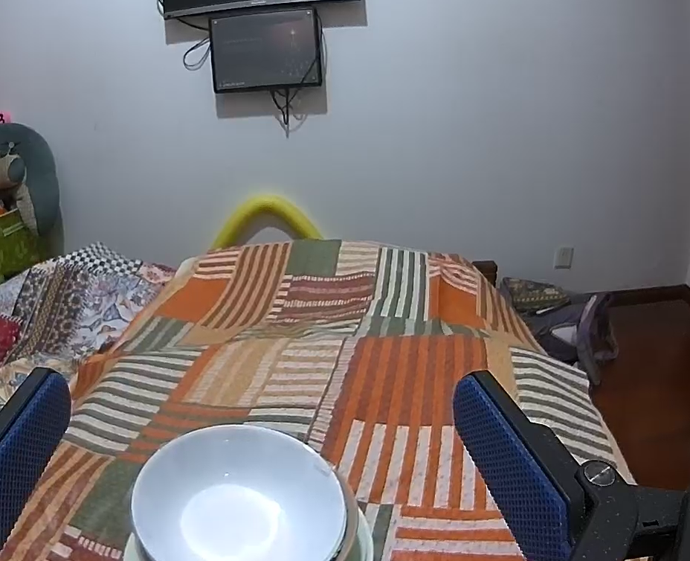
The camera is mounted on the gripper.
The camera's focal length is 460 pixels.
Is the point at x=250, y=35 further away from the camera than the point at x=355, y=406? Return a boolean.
True

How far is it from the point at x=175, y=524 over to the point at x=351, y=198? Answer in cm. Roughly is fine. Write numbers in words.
One hundred fifty-four centimetres.

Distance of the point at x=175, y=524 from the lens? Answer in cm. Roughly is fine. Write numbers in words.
Twenty-nine centimetres.

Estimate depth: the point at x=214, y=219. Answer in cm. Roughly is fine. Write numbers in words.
One hundred seventy-six centimetres.

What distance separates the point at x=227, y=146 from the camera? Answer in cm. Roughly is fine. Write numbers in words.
One hundred sixty-five centimetres.

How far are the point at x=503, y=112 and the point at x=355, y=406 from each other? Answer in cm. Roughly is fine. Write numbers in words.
One hundred forty-nine centimetres.

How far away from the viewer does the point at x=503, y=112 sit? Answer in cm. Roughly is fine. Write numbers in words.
One hundred sixty-two centimetres.

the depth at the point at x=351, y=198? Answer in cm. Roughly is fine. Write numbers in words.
One hundred seventy-four centimetres.

